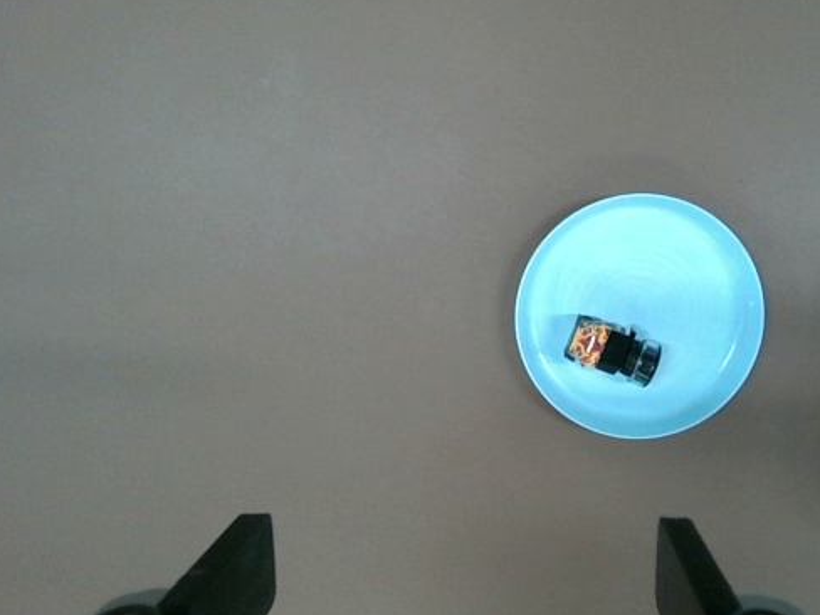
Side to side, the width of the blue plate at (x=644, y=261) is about 18.5 cm.
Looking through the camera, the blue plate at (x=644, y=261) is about 49.7 cm away.
